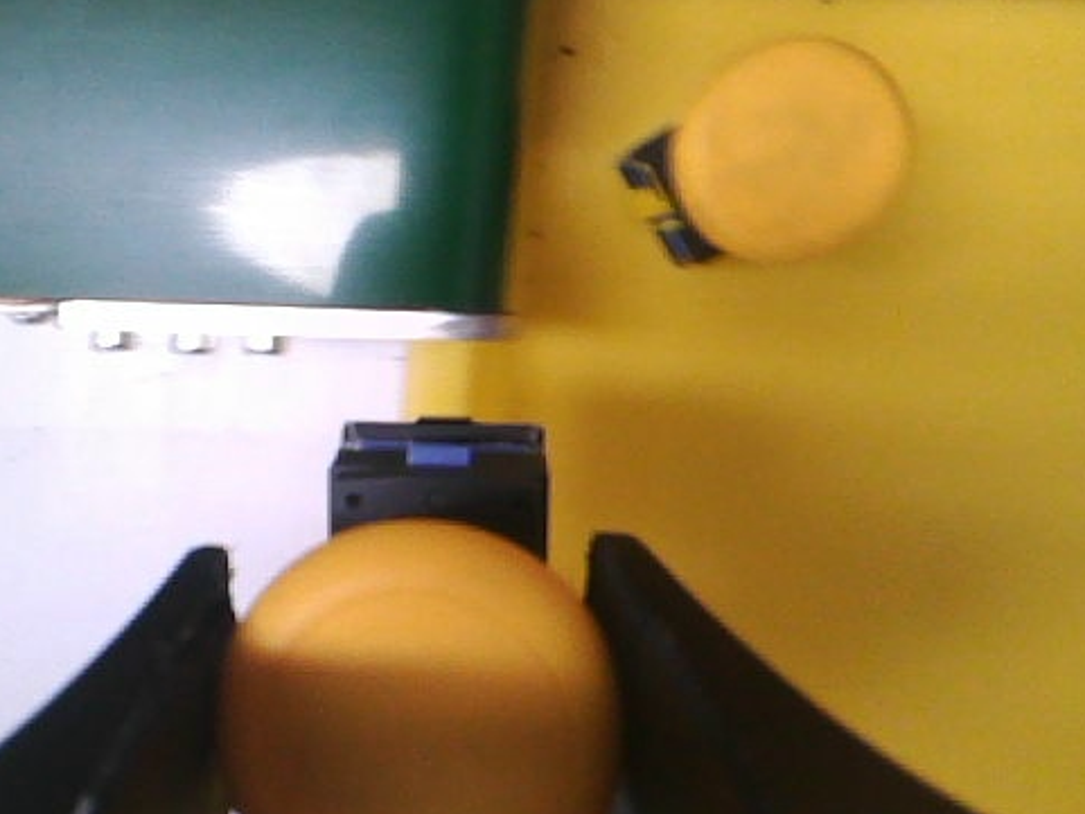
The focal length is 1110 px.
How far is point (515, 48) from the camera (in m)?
0.197
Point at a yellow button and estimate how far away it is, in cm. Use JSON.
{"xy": [790, 154], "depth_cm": 18.2}
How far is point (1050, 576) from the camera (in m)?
0.259
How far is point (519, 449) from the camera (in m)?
0.129
